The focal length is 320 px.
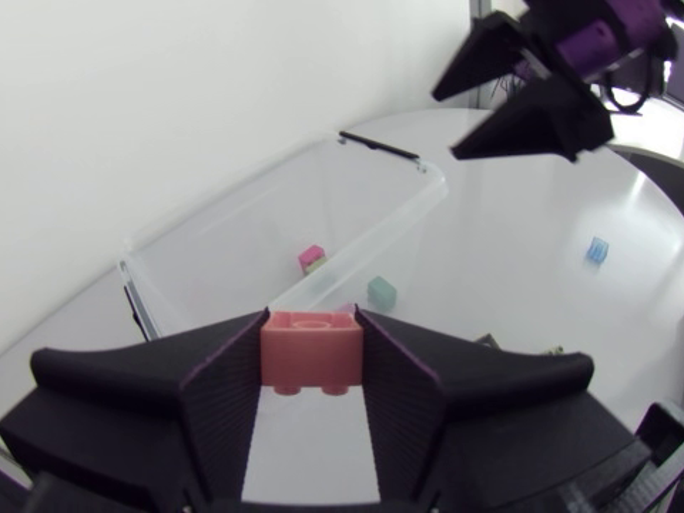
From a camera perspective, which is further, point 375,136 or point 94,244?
point 375,136

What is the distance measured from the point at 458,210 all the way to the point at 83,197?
638 millimetres

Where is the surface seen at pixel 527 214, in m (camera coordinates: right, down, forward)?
(0.327, -0.067, 0.496)

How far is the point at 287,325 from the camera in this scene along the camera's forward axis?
0.101m

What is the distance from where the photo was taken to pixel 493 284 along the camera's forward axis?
0.405 meters

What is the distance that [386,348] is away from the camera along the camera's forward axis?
7.4cm

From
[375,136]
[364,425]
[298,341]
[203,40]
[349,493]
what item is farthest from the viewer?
[375,136]

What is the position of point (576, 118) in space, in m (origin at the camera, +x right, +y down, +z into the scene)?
(0.135, -0.073, 0.134)

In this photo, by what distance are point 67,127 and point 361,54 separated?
703 mm

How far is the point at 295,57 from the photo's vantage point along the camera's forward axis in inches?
23.46

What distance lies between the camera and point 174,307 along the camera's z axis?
0.318m

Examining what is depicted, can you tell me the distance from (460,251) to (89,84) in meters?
0.628

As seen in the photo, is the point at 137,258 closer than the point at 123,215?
Yes

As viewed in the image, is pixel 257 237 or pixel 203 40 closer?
pixel 257 237

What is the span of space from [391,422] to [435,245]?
1.384ft

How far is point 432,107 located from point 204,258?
42.34 inches

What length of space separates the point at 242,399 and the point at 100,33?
0.549 m

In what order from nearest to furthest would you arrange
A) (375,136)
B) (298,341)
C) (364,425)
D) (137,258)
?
(298,341)
(137,258)
(364,425)
(375,136)

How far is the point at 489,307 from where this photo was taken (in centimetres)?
38.0

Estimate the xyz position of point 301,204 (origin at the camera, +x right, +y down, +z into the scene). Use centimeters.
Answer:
(-5.1, -6.6, 40.4)

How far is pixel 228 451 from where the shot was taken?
61mm

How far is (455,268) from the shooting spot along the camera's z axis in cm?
43.2

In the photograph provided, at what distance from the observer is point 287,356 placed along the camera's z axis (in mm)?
92
